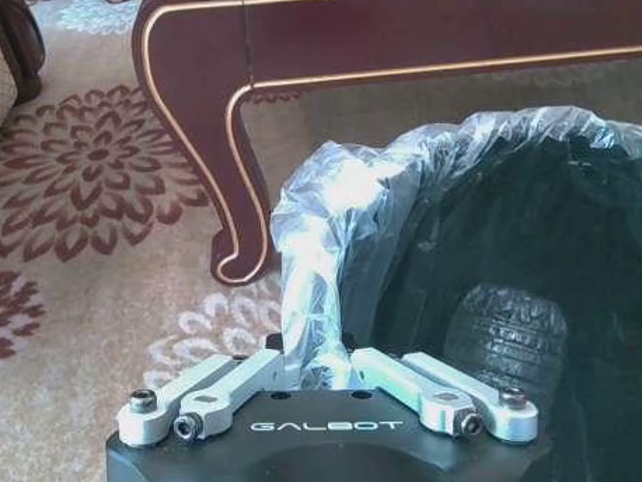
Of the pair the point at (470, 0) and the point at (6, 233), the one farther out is the point at (6, 233).
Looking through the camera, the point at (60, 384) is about 27.4 in away.
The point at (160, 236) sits 35.4 in from the camera.
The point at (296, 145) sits 42.7 in from the camera.
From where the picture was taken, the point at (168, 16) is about 21.3 in away.
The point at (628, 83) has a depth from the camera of 48.1 in.
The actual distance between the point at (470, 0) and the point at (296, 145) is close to 21.9 in.
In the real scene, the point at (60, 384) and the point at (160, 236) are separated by 11.4 in, point to point.
